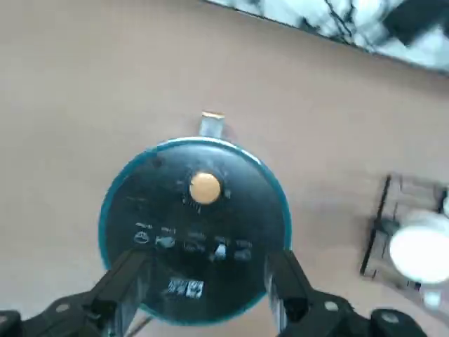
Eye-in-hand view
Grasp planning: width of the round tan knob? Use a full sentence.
Measured across, the round tan knob comes to 3.0 cm.
